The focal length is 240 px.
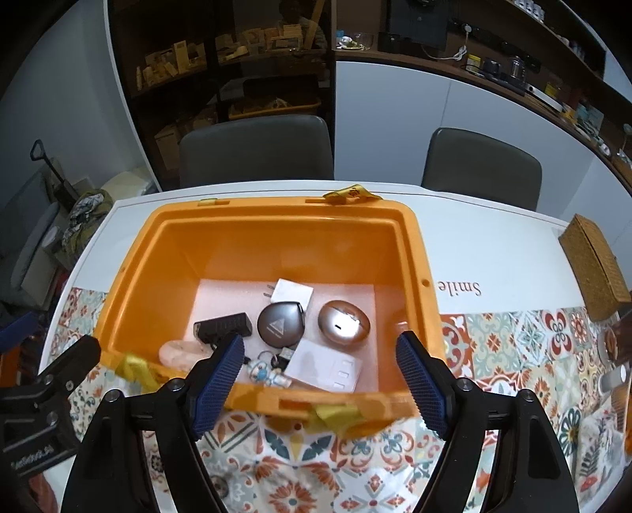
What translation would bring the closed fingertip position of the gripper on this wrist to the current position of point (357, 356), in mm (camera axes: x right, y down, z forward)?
(44, 63, 144)

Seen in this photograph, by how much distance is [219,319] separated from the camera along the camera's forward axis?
271 millimetres

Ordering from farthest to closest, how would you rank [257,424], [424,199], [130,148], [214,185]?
[130,148]
[214,185]
[424,199]
[257,424]

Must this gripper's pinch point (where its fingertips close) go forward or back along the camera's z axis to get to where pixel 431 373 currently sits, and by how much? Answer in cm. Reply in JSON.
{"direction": "back", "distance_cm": 5.1}

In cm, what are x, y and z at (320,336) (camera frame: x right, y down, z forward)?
(0.2, 7.8, 29.0)

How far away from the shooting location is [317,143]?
0.485 meters

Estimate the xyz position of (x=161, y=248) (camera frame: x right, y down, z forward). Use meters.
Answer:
(-0.182, -0.028, 0.237)

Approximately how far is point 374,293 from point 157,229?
283mm

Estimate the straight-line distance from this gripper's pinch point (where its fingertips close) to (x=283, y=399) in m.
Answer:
0.045

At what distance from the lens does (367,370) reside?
0.262 m

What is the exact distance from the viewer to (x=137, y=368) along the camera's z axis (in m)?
0.124

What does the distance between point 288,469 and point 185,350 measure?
174mm

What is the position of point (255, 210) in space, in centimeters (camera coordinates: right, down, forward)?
(-6.4, -6.1, 23.4)

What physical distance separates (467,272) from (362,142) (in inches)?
24.36

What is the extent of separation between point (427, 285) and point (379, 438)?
0.186 m

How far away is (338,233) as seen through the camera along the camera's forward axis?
248 mm

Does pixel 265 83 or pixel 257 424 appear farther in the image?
pixel 265 83

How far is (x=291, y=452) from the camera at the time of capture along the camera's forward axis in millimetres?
218

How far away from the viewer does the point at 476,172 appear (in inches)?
17.49

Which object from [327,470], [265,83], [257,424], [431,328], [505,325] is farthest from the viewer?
[265,83]

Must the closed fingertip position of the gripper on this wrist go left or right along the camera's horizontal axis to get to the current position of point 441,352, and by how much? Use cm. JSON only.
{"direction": "right", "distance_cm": 8.1}

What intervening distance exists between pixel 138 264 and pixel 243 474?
0.859 ft

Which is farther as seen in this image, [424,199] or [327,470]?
[424,199]

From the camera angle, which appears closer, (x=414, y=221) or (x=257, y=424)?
(x=414, y=221)

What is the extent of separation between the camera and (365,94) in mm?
615

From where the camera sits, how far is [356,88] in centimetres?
59.9

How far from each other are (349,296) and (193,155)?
0.490 metres
